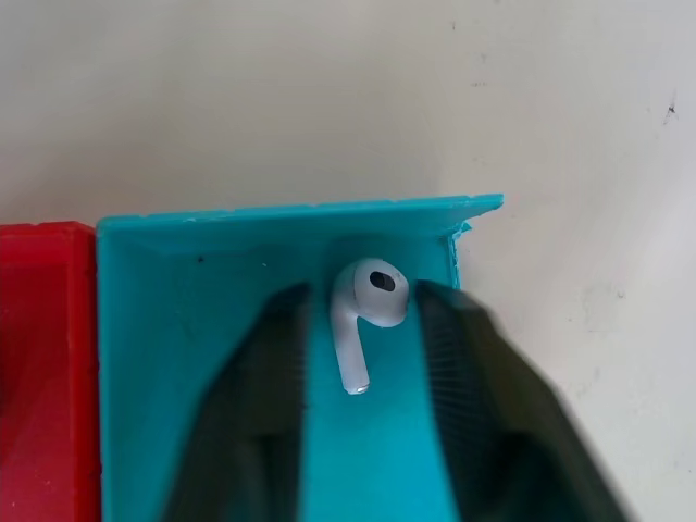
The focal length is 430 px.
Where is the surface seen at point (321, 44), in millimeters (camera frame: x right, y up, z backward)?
(-6, 61, -124)

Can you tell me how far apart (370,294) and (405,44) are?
79 millimetres

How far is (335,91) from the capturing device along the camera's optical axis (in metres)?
0.124

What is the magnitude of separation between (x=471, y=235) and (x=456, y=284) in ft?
0.050

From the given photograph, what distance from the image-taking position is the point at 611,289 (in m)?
0.131

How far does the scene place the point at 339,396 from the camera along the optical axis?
0.350 ft

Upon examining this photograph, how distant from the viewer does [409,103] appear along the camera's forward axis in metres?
0.126

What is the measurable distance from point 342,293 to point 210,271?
0.106 feet

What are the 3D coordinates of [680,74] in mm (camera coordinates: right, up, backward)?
(110, 59, -139)

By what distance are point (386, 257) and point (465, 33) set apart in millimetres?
73

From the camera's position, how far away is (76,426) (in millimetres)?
79

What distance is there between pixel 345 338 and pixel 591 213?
8.7 cm

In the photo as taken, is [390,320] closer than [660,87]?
Yes

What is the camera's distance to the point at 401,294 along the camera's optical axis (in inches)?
3.86

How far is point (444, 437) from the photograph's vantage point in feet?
0.269

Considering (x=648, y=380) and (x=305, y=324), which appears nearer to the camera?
(x=305, y=324)

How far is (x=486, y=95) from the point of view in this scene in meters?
0.130

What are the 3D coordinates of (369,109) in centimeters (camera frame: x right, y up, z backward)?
(0.8, 4.3, -12.5)

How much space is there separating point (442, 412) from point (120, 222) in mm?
70

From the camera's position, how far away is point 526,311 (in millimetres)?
127
